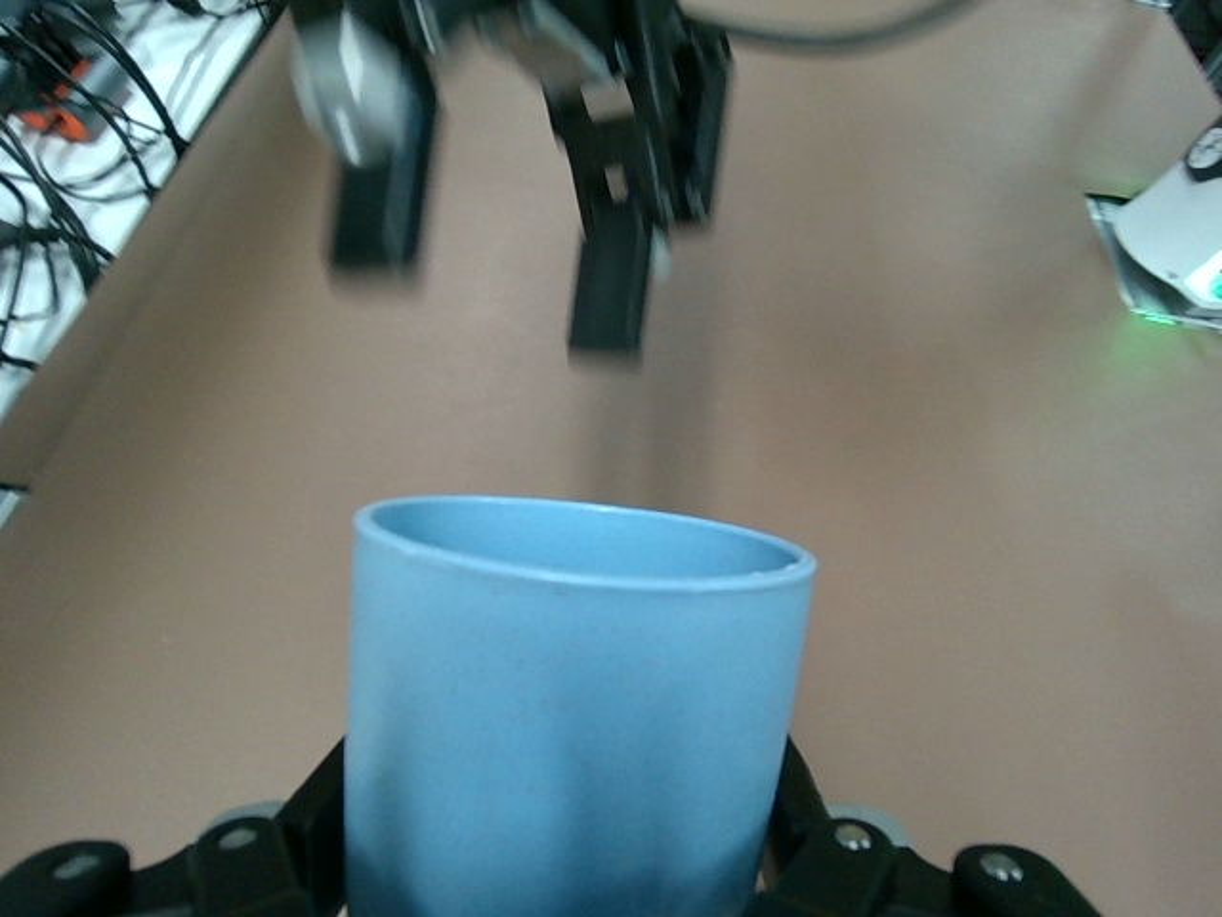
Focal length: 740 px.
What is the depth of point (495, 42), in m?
0.233
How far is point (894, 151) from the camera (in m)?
0.806
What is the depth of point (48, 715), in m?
0.412
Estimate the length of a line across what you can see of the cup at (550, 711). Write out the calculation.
True span ~ 6.8 cm
Edge pixels: (349, 703), (788, 721)
Span in the image = sqrt((788 - 349)**2 + (721 - 703)**2) = 439 px
